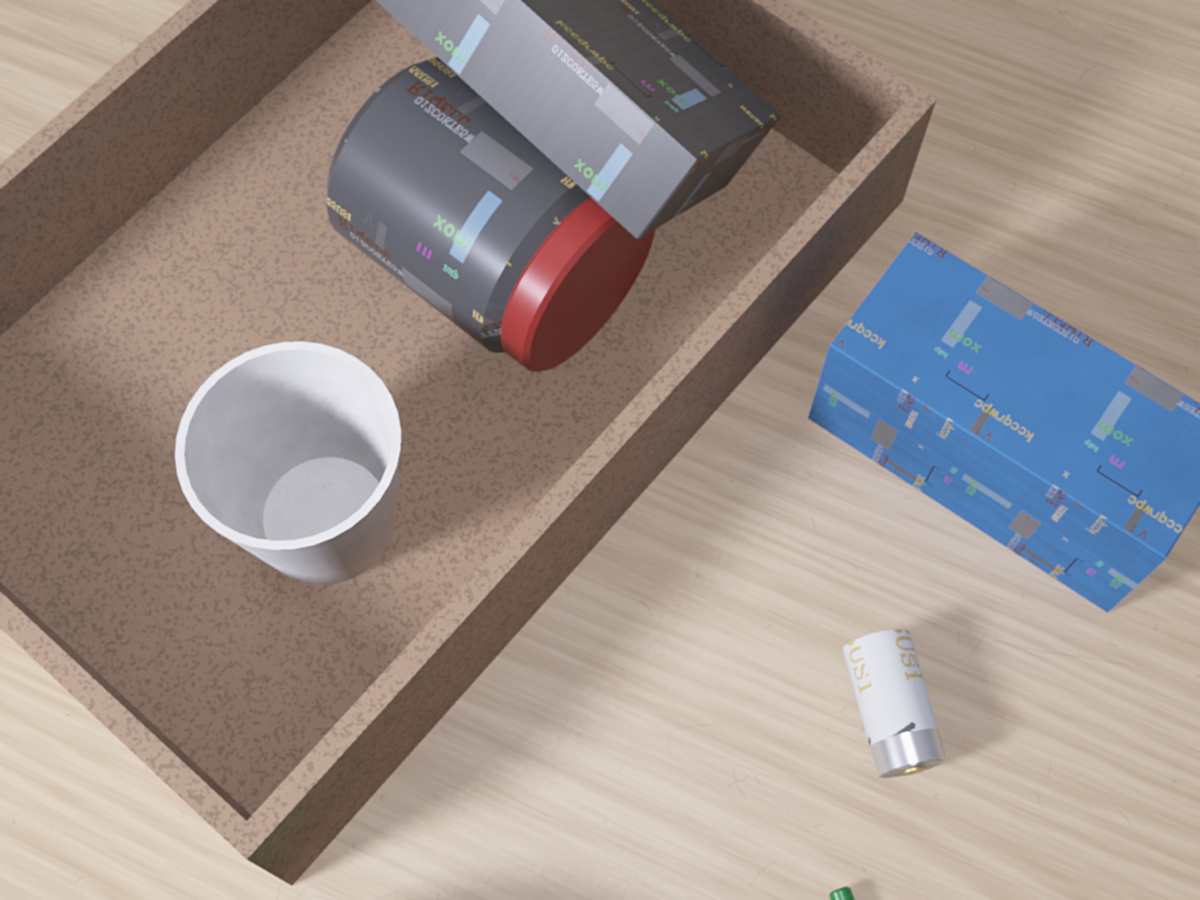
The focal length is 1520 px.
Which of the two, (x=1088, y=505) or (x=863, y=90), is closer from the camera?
(x=1088, y=505)

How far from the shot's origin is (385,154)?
57.6 centimetres

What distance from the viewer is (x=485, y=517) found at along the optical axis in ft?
1.992

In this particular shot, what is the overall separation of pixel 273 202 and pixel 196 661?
0.206 metres

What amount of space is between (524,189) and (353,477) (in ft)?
0.450

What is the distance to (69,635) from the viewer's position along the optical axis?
590 mm

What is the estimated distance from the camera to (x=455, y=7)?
0.556 m

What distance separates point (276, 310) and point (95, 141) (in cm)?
9.8

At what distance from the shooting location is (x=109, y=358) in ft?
2.084

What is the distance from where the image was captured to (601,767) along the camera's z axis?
1.876 ft

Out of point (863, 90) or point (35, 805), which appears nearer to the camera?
point (35, 805)

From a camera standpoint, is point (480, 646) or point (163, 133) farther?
point (163, 133)

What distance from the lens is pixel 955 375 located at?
55.7cm

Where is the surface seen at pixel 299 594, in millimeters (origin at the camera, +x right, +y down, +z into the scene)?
(-118, 57, 595)

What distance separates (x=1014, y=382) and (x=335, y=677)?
0.913 ft

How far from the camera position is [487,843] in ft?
1.842

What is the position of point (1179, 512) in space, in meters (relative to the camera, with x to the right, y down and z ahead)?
(0.205, 0.022, 0.536)
